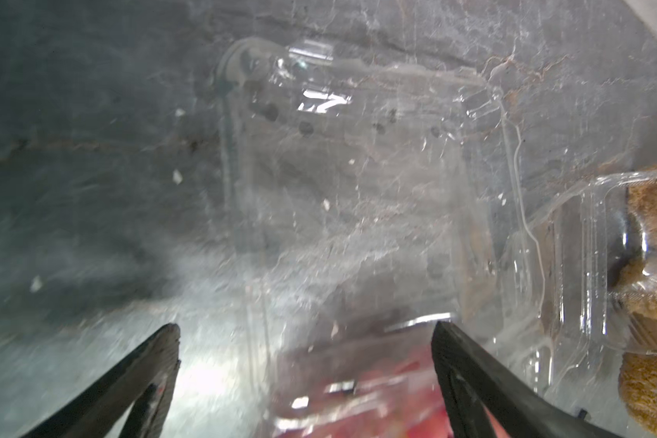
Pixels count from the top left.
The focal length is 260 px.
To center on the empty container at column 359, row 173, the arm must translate right.
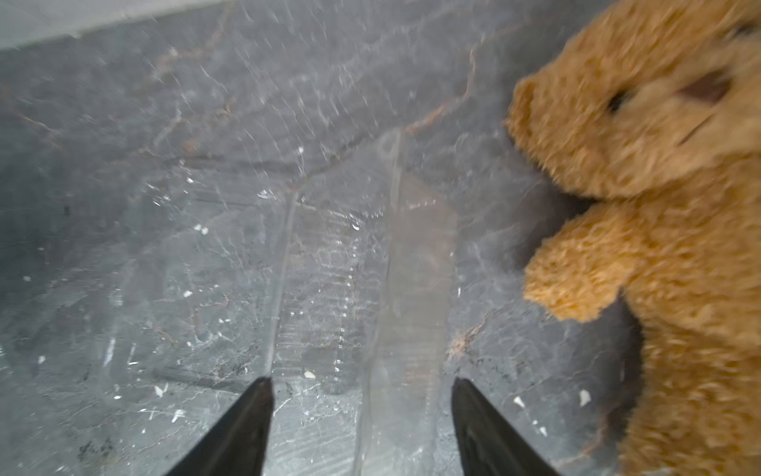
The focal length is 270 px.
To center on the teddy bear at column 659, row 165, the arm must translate right.
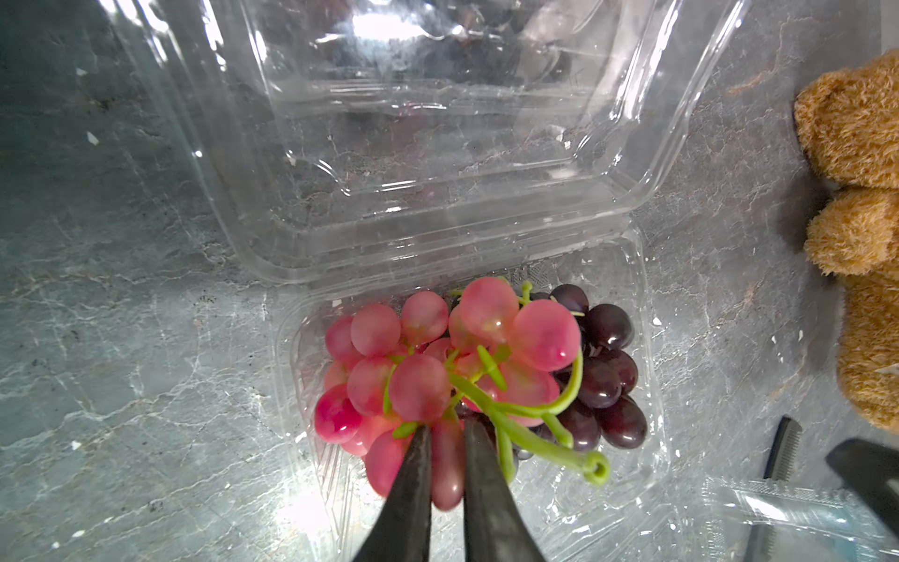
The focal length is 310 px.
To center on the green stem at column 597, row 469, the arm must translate right.
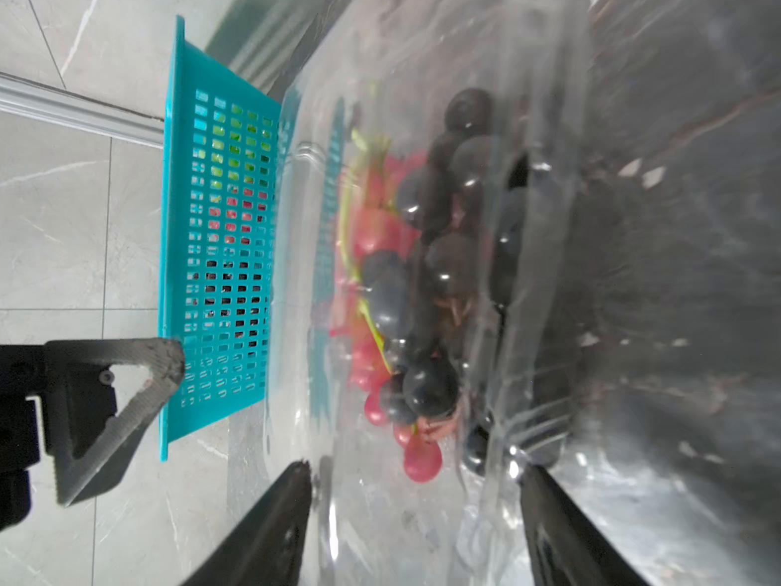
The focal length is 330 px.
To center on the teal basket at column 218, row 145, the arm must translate left.
